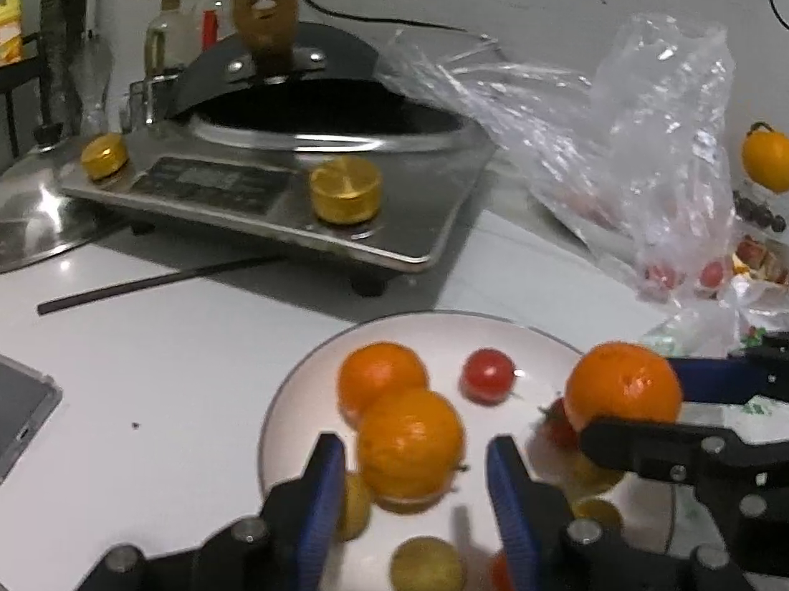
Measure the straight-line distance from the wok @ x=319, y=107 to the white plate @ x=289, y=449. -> Estimated: 30.4 centimetres.
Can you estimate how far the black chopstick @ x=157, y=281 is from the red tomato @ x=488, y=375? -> Around 23.8 centimetres.
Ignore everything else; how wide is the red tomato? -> 2.8 centimetres, roughly.
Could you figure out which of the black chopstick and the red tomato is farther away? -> The black chopstick, I'd say.
